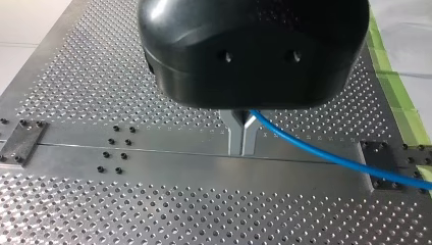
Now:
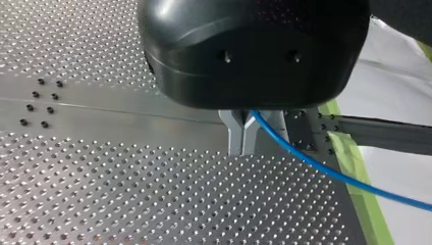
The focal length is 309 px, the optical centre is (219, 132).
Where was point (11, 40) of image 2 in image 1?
[91, 91]
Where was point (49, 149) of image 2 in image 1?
[122, 195]
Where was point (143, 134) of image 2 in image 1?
[209, 176]
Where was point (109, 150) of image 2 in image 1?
[177, 195]
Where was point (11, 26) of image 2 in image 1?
[91, 77]
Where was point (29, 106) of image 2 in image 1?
[105, 153]
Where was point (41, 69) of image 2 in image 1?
[116, 117]
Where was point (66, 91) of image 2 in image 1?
[139, 136]
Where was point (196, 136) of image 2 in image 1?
[263, 177]
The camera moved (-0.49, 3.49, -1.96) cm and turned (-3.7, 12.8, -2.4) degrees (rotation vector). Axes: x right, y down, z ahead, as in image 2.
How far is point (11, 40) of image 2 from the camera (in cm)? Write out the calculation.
Match in image 1: (91, 91)
Lens distortion: small
Corrected for the turn = (91, 91) rotated by (3.7, -12.8, 2.4) degrees = (1, 56)
Disparity in y = 56 - 40 = 16 px
Pixels from centre = 56 - 132 = -76 px
Depth = (focal length * move down - pixels from centre * move ahead) / disparity = (309 * 3.49 - (-76) * (-1.96)) / 16 = (1078.41 - 148.96) / 16 = 929.45 / 16 = 58.1 cm
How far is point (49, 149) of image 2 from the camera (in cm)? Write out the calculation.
Match in image 1: (122, 195)
Lens distortion: small
Corrected for the turn = (122, 195) rotated by (3.7, -12.8, 2.4) degrees = (38, 174)
Disparity in y = 174 - 149 = 25 px
Pixels from centre = 174 - 132 = 42 px
Depth = (focal length * move down - pixels from centre * move ahead) / disparity = (309 * 3.49 - 42 * (-1.96)) / 25 = (1078.41 - (-82.32)) / 25 = 1160.73 / 25 = 46.4 cm
